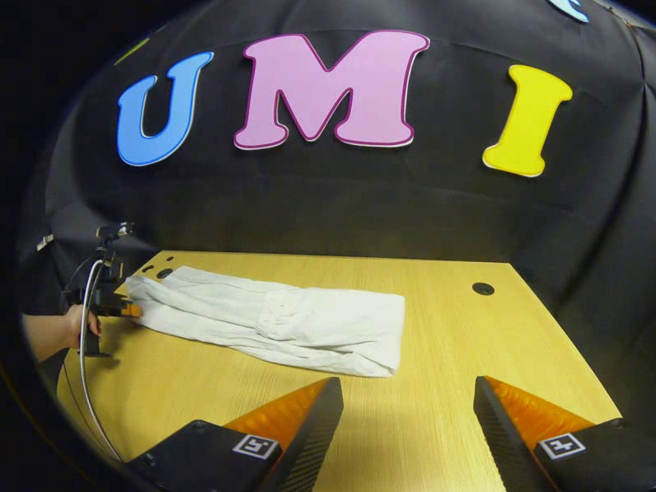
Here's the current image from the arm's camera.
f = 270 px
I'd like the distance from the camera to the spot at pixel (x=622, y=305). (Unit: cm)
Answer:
33.4 cm
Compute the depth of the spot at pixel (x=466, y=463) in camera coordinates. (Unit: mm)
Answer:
176 mm
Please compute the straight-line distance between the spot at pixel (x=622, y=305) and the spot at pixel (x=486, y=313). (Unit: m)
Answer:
0.436 m
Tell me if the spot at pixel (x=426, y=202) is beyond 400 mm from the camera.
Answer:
yes
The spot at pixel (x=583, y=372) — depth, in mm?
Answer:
238 mm
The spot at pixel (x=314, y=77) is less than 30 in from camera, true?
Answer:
yes
